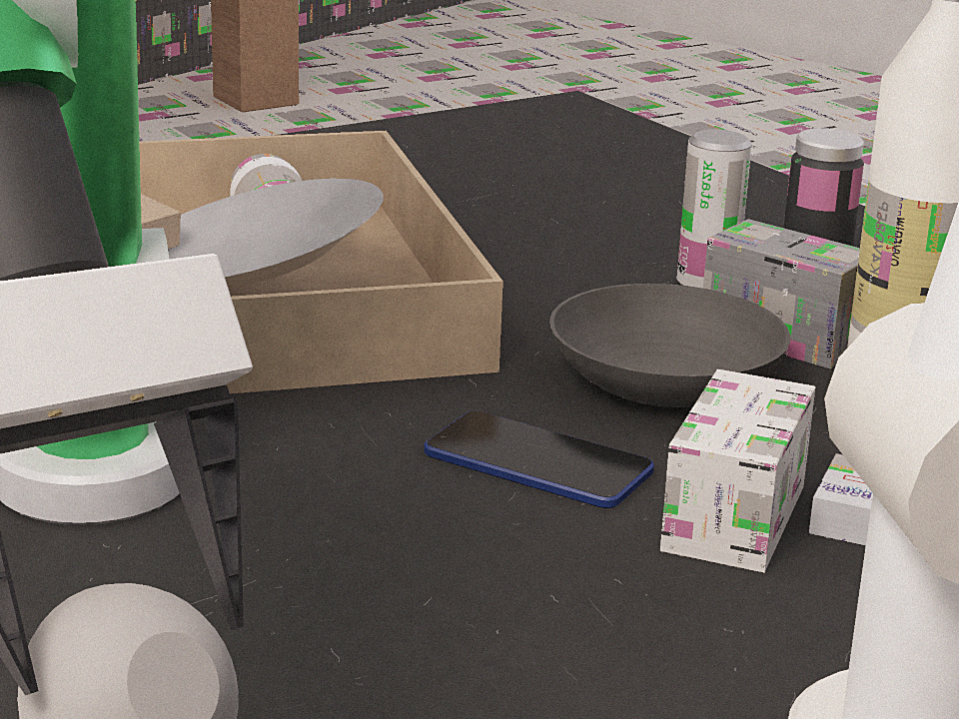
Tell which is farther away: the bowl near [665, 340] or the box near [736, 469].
the bowl
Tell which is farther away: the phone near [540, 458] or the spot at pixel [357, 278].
the spot at pixel [357, 278]
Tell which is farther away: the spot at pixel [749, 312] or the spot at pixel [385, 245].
the spot at pixel [385, 245]
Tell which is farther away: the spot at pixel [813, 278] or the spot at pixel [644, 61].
the spot at pixel [644, 61]
